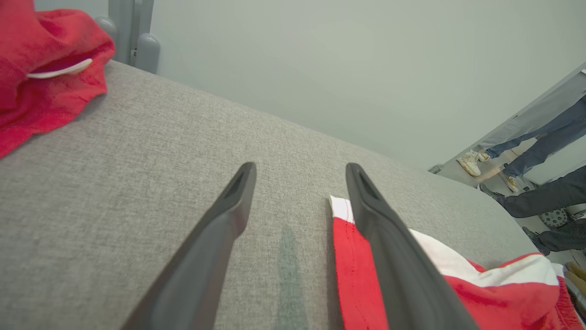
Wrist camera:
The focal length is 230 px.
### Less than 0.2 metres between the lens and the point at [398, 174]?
no

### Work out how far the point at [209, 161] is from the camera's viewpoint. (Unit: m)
0.14 metres

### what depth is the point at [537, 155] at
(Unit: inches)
64 inches

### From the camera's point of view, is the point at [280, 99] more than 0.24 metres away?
yes

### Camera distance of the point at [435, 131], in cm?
64 centimetres

